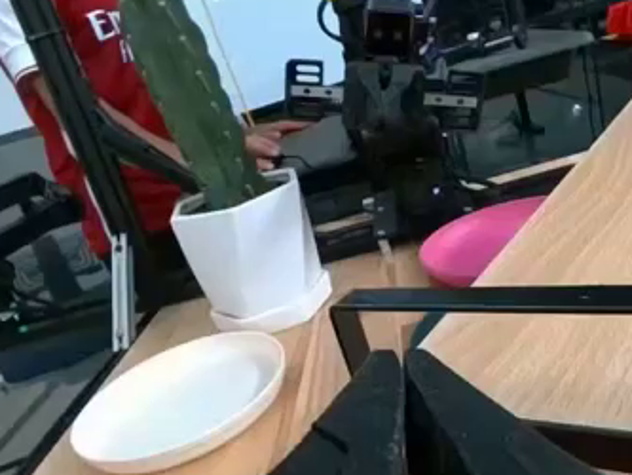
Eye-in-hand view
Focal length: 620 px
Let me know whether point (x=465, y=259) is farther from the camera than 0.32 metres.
Yes.
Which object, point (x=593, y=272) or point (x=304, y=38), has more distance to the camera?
Point (x=304, y=38).
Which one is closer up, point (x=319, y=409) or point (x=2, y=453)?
Point (x=319, y=409).
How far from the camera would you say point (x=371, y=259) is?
0.750 metres.
